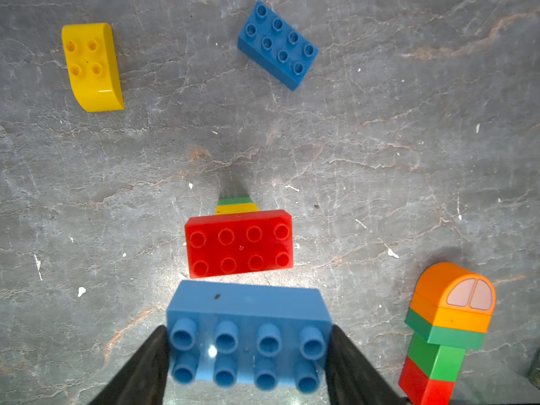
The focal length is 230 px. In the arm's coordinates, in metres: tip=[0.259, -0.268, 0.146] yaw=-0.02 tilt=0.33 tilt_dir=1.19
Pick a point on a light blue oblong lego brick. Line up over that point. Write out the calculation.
Light blue oblong lego brick: pixel (248, 336)
Going straight down, the gripper lands at: (247, 333)
Gap right in the picture ~ -0.001 m
Gap up in the picture ~ 0.005 m
Picture right, in the arm's axes = (cos(yaw), sin(yaw)) = (cos(-0.02), sin(-0.02)) = (1.000, -0.020)
Picture up, in the arm's axes = (-sin(yaw), cos(yaw)) = (0.020, 1.000)
Move = gap right * picture right + gap up * picture up = -0.001 * (1.000, -0.020) + 0.005 * (0.020, 1.000) = (-0.001, 0.005) m
Goal = tip + move = (0.259, -0.268) + (-0.001, 0.005) = (0.258, -0.263) m
Distance to move = sqrt((-0.001)**2 + 0.005**2) = 0.005 m
Lined up already (within 0.02 m)? 0.005 < 0.02, so yes
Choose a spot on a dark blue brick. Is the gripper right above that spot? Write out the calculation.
Dark blue brick: pixel (277, 43)
Going straight down, the gripper lands at: (247, 333)
Gap right in the picture ~ 0.040 m
Gap up in the picture ~ 0.161 m
Picture right, in the arm's axes = (cos(yaw), sin(yaw)) = (cos(-0.02), sin(-0.02)) = (1.000, -0.020)
Picture up, in the arm's axes = (-sin(yaw), cos(yaw)) = (0.020, 1.000)
Move = gap right * picture right + gap up * picture up = 0.040 * (1.000, -0.020) + 0.161 * (0.020, 1.000) = (0.043, 0.160) m
Goal = tip + move = (0.259, -0.268) + (0.043, 0.160) = (0.302, -0.108) m
Distance to move = sqrt(0.043**2 + 0.160**2) = 0.166 m
Lined up (within 0.02 m)? 0.166 >= 0.02, so no
